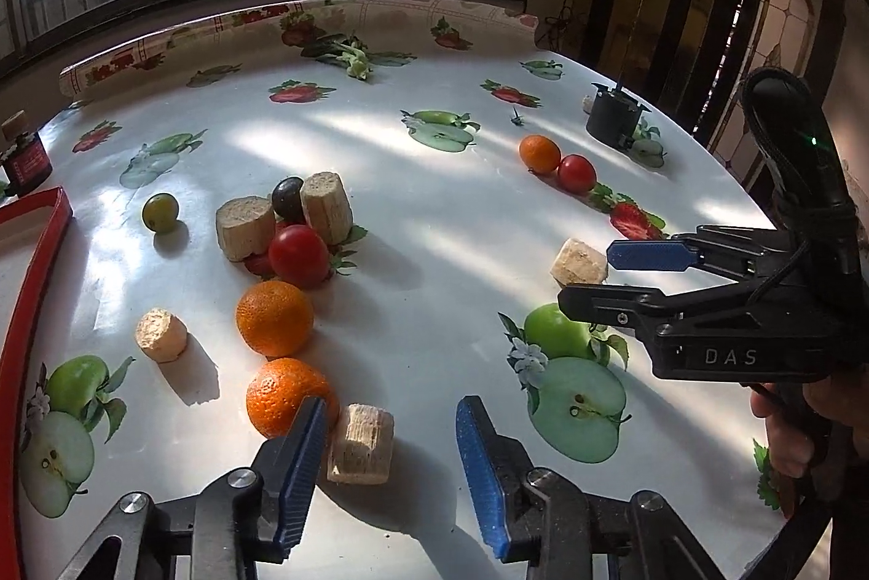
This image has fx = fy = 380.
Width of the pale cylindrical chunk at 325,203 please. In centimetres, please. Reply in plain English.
Side to side, the width of the pale cylindrical chunk at 325,203 is about 2.6cm.

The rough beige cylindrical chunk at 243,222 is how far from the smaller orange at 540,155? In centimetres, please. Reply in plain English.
A string stretched from the smaller orange at 540,155 to the rough beige cylindrical chunk at 243,222 would measure 23.1cm.

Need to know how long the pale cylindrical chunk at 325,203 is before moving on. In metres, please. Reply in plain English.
Judging from the image, the pale cylindrical chunk at 325,203 is about 0.043m long.

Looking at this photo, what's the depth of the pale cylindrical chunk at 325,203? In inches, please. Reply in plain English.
The depth of the pale cylindrical chunk at 325,203 is 7.8in.

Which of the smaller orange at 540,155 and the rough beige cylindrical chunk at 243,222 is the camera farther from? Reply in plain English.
Checking the smaller orange at 540,155 against the rough beige cylindrical chunk at 243,222, the farther from the camera turns out to be the smaller orange.

